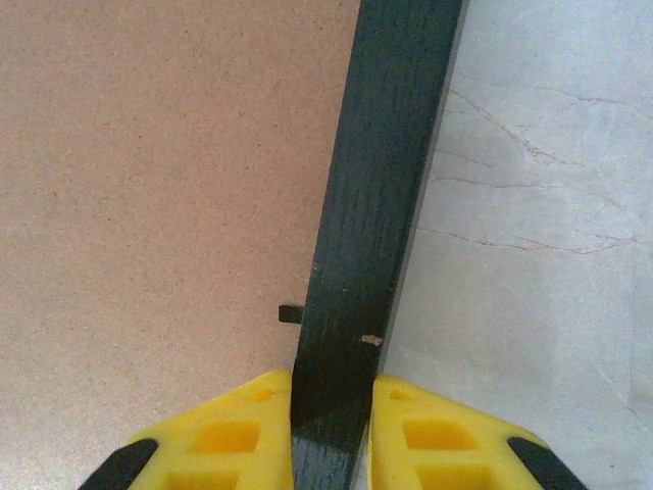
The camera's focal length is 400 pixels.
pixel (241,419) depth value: 7.1 centimetres
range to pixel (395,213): 7.9 centimetres
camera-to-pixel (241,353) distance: 12.3 centimetres
